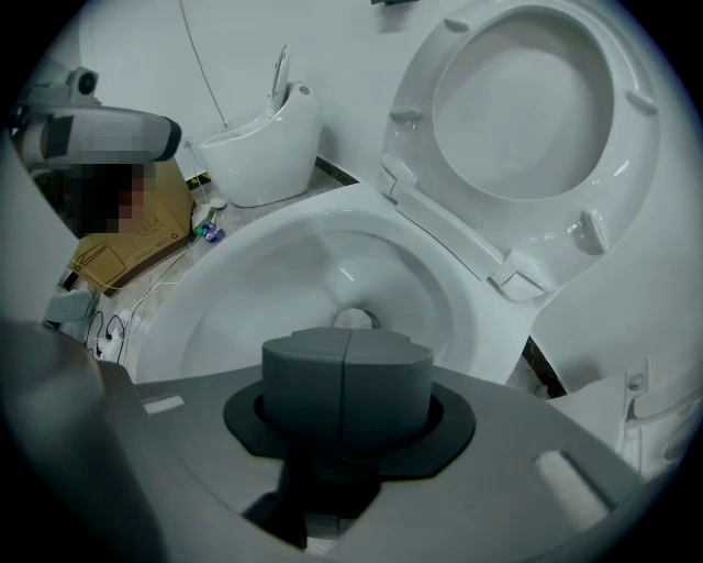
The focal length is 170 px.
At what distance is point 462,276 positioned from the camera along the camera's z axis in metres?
0.198

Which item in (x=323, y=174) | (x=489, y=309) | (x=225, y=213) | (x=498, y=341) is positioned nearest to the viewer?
(x=498, y=341)

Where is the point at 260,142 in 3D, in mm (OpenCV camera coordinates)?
(-405, -596, 568)

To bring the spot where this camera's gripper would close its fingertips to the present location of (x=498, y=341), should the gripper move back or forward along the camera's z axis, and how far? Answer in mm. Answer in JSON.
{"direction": "forward", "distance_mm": 42}

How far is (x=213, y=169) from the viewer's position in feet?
1.932

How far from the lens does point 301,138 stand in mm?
643

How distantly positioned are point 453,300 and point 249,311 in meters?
0.288

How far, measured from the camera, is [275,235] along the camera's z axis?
215mm

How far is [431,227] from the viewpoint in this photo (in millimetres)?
223

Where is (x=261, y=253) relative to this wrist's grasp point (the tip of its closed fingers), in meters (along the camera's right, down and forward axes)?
(-0.116, -0.084, 0.105)

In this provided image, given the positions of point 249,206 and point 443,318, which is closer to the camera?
point 443,318

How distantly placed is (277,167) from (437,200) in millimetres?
818

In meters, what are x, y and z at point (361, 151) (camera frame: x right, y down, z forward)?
(0.055, -0.666, 0.765)

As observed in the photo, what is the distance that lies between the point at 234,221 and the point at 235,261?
2.670ft

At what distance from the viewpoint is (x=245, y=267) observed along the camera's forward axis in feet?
0.654

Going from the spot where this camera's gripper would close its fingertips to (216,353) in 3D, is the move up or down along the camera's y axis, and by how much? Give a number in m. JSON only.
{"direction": "down", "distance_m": 0.049}

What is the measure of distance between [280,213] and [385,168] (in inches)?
7.33

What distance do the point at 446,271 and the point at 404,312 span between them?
0.479 ft

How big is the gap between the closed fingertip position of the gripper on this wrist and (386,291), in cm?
26.4

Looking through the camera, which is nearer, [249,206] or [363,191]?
[363,191]

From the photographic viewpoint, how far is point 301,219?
23.0cm

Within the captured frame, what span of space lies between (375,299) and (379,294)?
19 millimetres

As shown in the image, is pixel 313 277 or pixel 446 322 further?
pixel 313 277

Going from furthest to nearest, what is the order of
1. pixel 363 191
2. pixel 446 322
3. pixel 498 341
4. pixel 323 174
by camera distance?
pixel 323 174, pixel 363 191, pixel 446 322, pixel 498 341

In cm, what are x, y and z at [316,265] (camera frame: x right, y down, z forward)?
(-6.0, -1.8, 28.3)

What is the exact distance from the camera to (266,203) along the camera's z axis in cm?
85.5

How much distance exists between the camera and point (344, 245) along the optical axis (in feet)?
0.963
